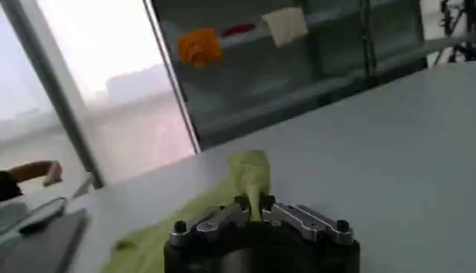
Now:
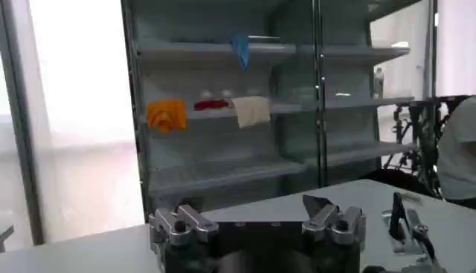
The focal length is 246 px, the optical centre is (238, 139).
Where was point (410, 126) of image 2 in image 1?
[463, 14]
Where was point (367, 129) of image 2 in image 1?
[408, 31]
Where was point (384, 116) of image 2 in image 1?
[428, 11]
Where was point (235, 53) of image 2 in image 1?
out of view
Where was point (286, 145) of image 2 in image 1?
[324, 62]
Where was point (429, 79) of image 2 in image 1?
out of view
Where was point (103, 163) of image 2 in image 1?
[142, 119]
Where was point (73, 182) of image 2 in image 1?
[119, 142]
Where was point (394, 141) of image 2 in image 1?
[442, 36]
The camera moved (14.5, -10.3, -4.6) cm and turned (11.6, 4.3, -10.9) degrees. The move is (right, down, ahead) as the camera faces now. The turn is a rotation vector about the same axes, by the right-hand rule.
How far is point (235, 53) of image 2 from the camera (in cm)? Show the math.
In image 1: out of view, so can't triangulate
Depth: about 131.9 cm
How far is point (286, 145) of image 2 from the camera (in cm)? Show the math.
In image 1: (324, 62)
Lens distortion: small
Without the rotation = (324, 62) rotated by (-11.6, -4.3, 10.9) degrees = (309, 130)
Disparity in x = 309 - 286 = 23 px
Pixels from centre = 309 - 238 = 71 px
Depth = (focal length * move right - pixels from centre * move ahead) / disparity = (246 * 14.5 - 71 * (-4.6)) / 23 = (3567 - (-326.6)) / 23 = 3893.6 / 23 = 169.3 cm
